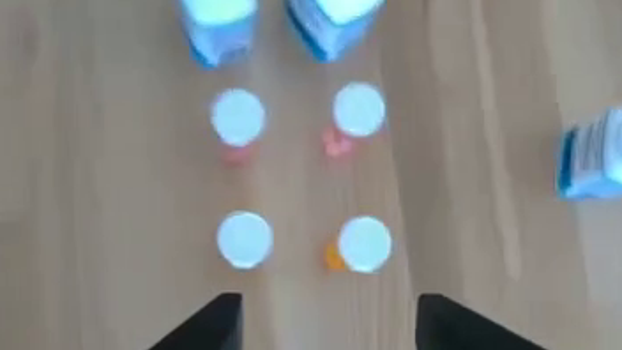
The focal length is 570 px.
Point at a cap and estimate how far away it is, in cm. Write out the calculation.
Location: (244, 237)
Opposite edges: (244, 213), (244, 267)
Size in pixels = 267 - 213 = 54 px
Physical size: about 2.7 cm
Depth = focal length * physical size / size in pixels = 570 * 2.7 / 54 = 28.5 cm
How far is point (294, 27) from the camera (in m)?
0.358
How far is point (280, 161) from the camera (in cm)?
35.3
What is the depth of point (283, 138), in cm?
35.6
